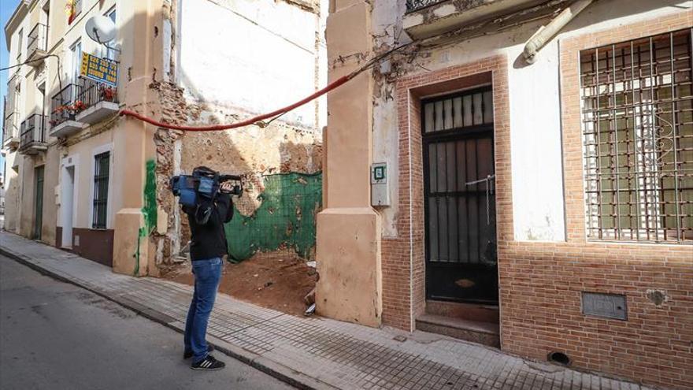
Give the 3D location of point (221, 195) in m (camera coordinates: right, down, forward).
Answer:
(-1.36, 0.00, 4.01)

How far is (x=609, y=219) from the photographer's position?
156 inches

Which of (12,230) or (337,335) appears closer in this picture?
(337,335)

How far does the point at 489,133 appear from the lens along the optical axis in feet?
15.8

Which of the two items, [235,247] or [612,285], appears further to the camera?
[235,247]

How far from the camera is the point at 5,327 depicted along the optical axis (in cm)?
494

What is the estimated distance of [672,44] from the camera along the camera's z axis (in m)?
3.73

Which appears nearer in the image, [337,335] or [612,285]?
[612,285]

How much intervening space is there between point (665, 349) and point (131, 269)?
9217 mm

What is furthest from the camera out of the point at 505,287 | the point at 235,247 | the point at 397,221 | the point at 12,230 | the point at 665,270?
the point at 12,230

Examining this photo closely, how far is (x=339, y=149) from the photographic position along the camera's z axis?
5.53 m

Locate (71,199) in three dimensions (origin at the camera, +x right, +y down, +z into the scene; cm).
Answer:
(-911, 16, 1214)

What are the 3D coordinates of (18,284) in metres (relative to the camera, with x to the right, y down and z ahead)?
(-6.78, 1.85, 7.58)

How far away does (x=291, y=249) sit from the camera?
8.25 meters

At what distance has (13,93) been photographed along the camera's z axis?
17688 millimetres

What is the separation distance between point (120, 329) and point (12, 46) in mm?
20585

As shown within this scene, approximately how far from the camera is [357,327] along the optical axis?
500cm

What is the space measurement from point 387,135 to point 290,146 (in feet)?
23.7

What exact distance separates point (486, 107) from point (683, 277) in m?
2.73

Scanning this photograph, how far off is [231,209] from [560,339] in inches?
151

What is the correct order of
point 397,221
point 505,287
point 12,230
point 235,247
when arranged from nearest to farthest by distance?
point 505,287, point 397,221, point 235,247, point 12,230

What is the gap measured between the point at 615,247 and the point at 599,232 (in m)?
0.29

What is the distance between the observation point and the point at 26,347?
4.27 metres
